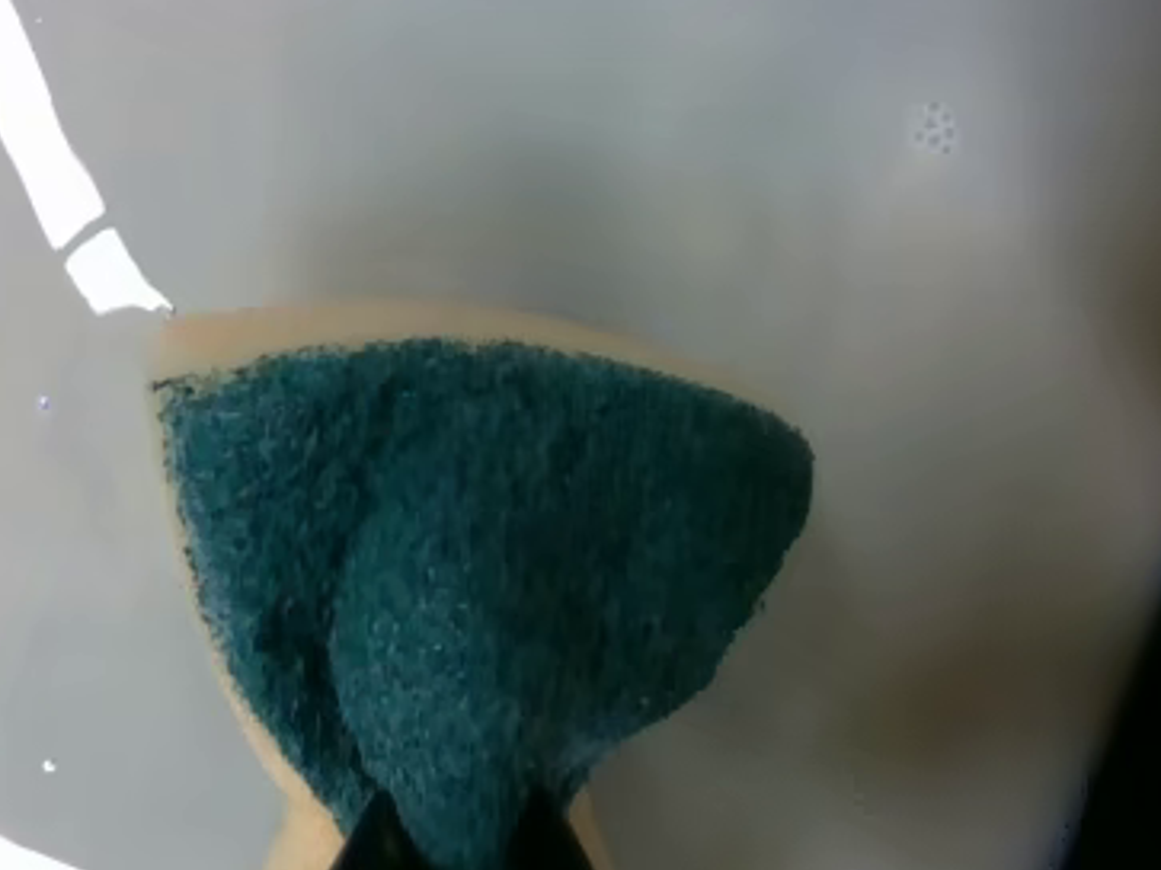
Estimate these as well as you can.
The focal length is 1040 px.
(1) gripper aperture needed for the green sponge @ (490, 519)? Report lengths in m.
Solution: Roughly 0.05 m.
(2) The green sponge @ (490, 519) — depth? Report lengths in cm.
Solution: 10 cm or so.
